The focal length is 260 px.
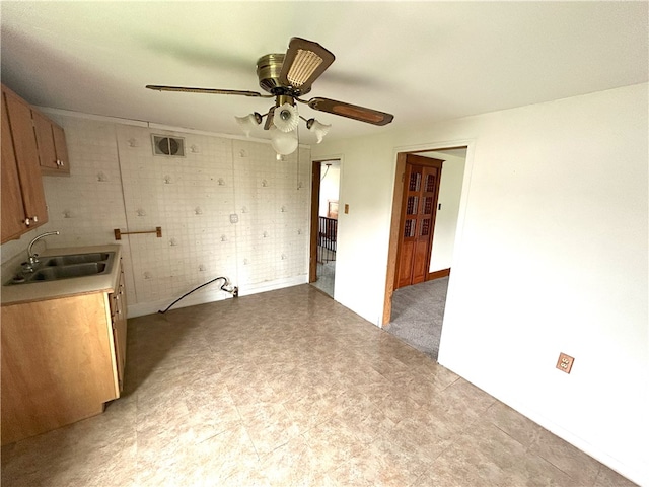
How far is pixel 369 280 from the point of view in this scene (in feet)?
10.6

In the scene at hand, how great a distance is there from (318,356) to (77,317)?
74.0 inches

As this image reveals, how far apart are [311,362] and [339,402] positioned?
20.0 inches

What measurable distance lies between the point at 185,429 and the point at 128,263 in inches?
83.2

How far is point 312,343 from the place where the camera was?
109 inches

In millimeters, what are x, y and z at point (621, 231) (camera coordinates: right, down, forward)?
(1706, -67, 1488)

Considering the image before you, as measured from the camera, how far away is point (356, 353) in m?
2.62

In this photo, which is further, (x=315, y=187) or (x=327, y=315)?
(x=315, y=187)

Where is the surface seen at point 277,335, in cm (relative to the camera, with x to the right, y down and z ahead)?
(-53, 102, 288)

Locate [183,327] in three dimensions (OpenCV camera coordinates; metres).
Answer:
(-1.62, 0.96, 2.97)

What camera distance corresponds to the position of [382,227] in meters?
2.98

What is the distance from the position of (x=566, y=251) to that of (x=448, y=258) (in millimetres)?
3370

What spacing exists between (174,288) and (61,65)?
2.50 metres

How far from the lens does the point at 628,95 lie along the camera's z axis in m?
1.42

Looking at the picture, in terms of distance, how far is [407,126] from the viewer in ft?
8.43

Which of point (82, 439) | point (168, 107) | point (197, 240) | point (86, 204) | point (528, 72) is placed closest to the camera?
point (528, 72)

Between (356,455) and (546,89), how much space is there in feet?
8.14

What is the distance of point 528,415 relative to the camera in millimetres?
1938

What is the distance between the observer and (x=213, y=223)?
345cm

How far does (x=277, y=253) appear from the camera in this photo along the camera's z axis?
13.4 ft

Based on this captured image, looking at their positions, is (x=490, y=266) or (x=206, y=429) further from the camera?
(x=490, y=266)

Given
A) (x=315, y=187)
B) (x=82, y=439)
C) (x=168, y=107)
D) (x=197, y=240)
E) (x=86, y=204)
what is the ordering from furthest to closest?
(x=315, y=187) > (x=197, y=240) > (x=86, y=204) > (x=168, y=107) > (x=82, y=439)

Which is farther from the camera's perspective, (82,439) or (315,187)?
(315,187)
